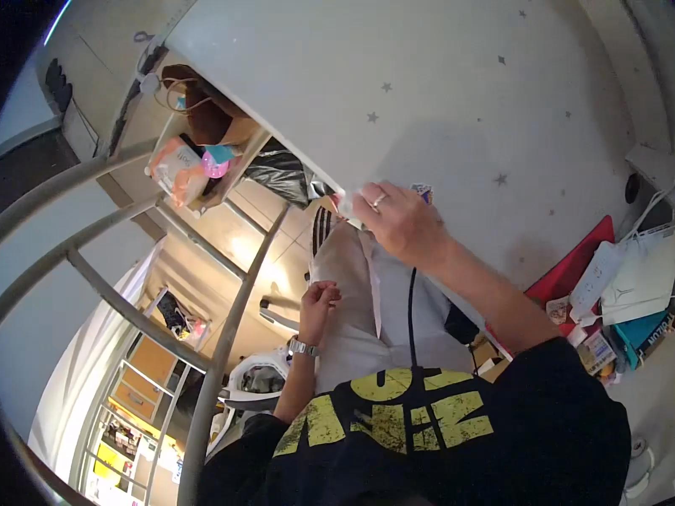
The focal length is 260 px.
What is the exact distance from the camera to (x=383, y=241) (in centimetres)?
29.4

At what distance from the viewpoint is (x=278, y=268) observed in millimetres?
1304

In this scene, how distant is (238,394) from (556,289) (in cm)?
107.9

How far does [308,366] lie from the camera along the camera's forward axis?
45.6cm

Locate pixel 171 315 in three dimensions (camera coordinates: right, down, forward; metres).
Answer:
(-1.120, 0.394, 1.432)

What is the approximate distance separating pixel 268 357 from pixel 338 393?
81.1 centimetres

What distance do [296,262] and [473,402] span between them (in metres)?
1.132

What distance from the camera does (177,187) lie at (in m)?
0.446

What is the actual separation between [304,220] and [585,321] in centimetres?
111.4

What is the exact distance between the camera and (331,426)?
208 millimetres

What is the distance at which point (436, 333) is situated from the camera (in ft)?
1.703

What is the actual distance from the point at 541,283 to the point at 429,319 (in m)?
0.266

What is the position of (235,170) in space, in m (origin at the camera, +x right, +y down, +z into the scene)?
(-0.240, -0.189, 0.547)

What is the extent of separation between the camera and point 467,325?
502 millimetres

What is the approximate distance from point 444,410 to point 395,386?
7.6cm

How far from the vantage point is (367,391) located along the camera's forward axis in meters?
0.286

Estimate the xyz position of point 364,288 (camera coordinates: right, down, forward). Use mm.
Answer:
(76, 100, 724)

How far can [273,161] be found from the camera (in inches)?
26.78
